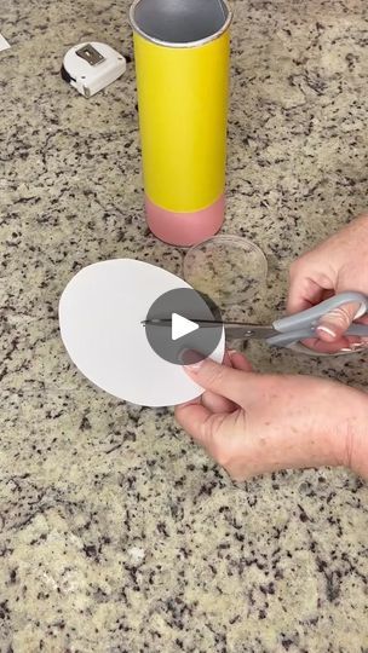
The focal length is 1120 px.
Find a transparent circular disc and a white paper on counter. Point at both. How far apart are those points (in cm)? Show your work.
Transparent circular disc: at (226, 270), depth ≈ 105.4 cm
White paper on counter: at (122, 333), depth ≈ 98.8 cm
Gap across the image ≈ 11.2 cm
Depth gap = 105.4 - 98.8 = 6.6 cm
Straight-line distance = sqrt(gap across the image^2 + depth gap^2) = sqrt(11.2^2 + 6.6^2) = 13.0 cm
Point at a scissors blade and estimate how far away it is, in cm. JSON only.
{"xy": [228, 327], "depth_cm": 99.4}
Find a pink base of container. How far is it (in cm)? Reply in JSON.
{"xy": [185, 223], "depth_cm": 104.1}
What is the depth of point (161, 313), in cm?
99.8
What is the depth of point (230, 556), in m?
0.911
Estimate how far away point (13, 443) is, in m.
0.963
